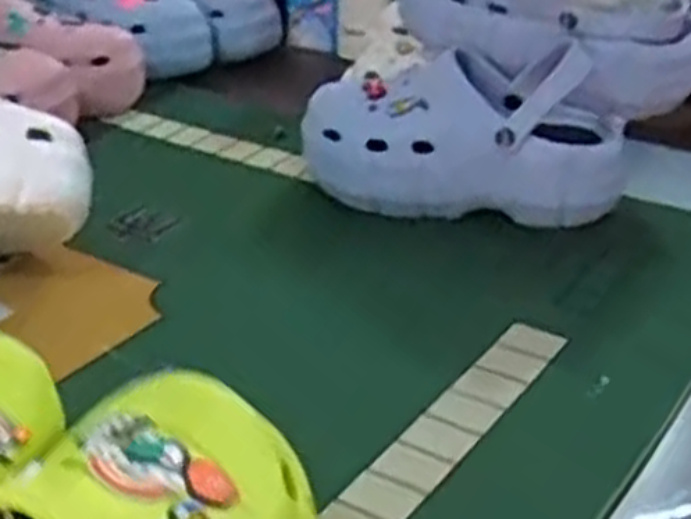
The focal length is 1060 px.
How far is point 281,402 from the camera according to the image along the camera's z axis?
3.099 ft

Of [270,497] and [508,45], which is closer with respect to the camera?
[270,497]

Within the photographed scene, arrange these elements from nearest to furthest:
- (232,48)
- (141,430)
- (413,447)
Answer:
(141,430) < (413,447) < (232,48)

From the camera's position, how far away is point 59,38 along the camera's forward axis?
3.487 ft

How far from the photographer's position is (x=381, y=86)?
3.089 feet

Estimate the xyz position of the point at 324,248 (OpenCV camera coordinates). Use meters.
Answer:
(-0.018, -0.009, 0.913)

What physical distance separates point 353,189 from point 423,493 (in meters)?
0.392

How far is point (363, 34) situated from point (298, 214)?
442 millimetres

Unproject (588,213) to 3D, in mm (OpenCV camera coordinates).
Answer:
(201, -38, 877)

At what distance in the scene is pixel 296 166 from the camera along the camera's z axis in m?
1.002

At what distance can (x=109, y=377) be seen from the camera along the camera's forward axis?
27.73 inches

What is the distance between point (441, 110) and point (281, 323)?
0.757 ft

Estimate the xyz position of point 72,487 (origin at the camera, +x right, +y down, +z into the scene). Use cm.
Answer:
(-9.6, 8.1, 37.7)

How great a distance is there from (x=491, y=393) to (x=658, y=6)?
0.401 meters

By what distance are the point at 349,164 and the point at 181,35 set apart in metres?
0.414

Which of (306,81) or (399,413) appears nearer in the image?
(399,413)

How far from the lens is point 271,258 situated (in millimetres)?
925

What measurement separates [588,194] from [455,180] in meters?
0.111

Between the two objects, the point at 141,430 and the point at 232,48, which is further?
the point at 232,48

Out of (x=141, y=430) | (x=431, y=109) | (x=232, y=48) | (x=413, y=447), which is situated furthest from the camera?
(x=232, y=48)

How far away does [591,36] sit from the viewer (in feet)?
2.949

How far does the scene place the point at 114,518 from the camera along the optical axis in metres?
0.364

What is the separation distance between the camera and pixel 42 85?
104.4cm
